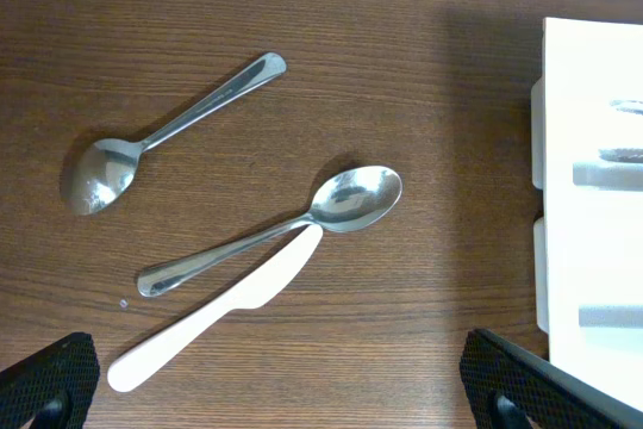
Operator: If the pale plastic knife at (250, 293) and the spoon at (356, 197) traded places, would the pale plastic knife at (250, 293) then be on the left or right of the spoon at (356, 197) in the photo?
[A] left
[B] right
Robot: B
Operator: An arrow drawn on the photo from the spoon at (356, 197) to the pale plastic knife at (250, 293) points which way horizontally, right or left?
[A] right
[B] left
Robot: B
